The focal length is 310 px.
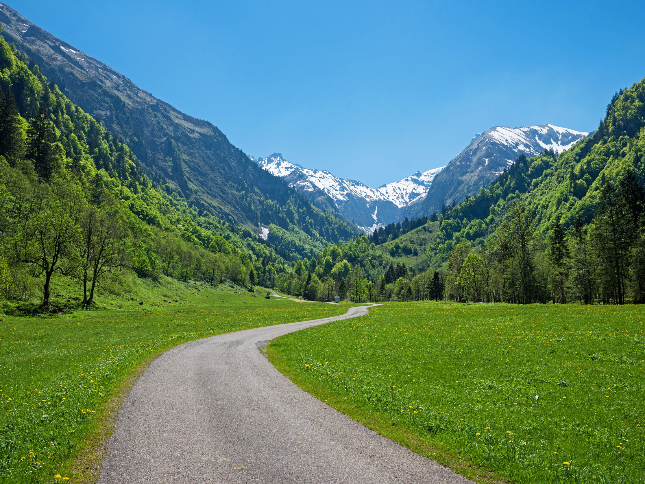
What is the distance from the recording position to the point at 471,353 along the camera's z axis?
20928mm

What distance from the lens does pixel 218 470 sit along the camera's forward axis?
25.2ft

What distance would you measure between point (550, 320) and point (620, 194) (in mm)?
36635

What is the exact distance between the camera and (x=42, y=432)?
31.5ft

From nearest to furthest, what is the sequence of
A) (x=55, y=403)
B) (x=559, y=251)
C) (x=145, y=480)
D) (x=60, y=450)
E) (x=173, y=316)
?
(x=145, y=480) < (x=60, y=450) < (x=55, y=403) < (x=173, y=316) < (x=559, y=251)

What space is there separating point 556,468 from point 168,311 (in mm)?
73441

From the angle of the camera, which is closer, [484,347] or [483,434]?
[483,434]

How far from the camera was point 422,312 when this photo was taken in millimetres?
56323

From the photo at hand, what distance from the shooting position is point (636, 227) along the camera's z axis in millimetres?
50960

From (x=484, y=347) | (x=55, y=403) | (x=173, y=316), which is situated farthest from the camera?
(x=173, y=316)

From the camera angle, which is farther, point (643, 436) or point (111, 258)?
point (111, 258)

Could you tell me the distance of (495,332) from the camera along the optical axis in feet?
92.9

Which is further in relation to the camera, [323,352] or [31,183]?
[31,183]

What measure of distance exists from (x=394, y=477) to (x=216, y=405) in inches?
316

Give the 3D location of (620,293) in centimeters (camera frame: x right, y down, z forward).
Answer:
(4736, 816, 4769)

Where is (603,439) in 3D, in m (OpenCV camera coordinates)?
(8.43, 5.93, 9.03)

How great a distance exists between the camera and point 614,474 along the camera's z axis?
7.18 m

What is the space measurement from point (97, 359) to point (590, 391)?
87.6ft

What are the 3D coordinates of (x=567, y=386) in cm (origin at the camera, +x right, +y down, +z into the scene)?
(1145, 673, 1414)

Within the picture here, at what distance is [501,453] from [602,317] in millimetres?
32071

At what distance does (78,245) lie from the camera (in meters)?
55.1

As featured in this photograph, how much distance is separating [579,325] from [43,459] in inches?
1419

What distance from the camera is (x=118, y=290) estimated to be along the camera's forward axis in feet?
237
